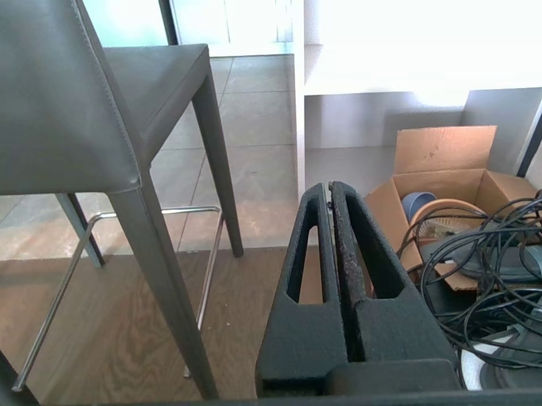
how far point 400,125 from the grey stool @ 27,96
Answer in centimeters.
106.2 cm

Point 198,314 and point 6,292: distance in centimeters?
54.0 cm

What distance separates point 362,180 from point 528,45 in centimeters?
51.9 cm

Verify: the grey stool @ 27,96 has smaller depth from the camera than point 362,180. (Y/N)
Y

Which lies at the greater depth: point 400,125 or point 537,301?
point 400,125

I need to know which of point 198,314 and point 6,292 is farther from the camera.
point 6,292

distance camera point 452,215
Answer in centimeters.
76.2 cm

